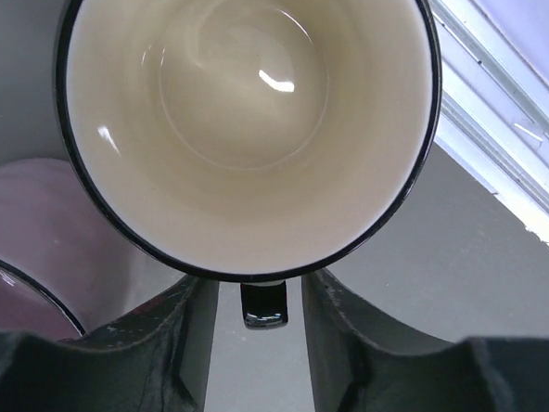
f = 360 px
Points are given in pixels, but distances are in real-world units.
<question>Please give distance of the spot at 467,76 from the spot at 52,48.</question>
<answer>18.5 cm</answer>
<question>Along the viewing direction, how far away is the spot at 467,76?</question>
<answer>17.0 cm</answer>
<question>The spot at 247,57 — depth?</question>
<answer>14.9 cm</answer>
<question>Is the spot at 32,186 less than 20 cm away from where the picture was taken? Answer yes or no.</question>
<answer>yes</answer>
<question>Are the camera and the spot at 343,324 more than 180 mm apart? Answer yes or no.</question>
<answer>no</answer>
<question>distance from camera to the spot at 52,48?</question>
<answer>15.1 cm</answer>
